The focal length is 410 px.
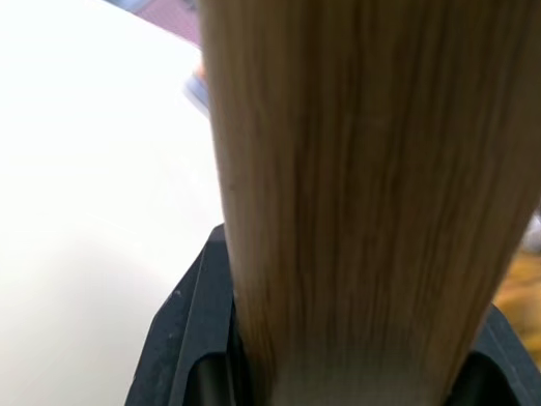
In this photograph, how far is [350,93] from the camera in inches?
1.58

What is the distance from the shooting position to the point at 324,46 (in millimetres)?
38

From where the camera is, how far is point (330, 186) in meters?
0.04

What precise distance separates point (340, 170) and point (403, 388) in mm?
37

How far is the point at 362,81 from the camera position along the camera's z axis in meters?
0.04

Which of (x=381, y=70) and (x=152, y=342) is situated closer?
(x=381, y=70)

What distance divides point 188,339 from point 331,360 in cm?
2.1

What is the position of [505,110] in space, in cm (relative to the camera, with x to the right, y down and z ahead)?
(2.4, -0.9, 4.1)

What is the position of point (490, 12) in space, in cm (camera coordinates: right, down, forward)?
(2.0, -1.7, 3.6)

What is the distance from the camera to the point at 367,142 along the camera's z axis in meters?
0.04

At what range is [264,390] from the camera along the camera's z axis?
6.4 cm

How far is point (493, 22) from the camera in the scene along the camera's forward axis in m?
0.04

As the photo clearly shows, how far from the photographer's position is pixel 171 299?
65 millimetres

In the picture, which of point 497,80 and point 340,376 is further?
point 340,376

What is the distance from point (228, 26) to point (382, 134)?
1.9 cm

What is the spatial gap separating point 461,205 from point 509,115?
0.036 feet

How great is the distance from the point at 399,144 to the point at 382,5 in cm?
1.4

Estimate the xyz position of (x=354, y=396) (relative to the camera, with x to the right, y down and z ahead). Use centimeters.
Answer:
(1.3, 2.9, 6.1)

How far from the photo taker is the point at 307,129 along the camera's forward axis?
0.138 feet
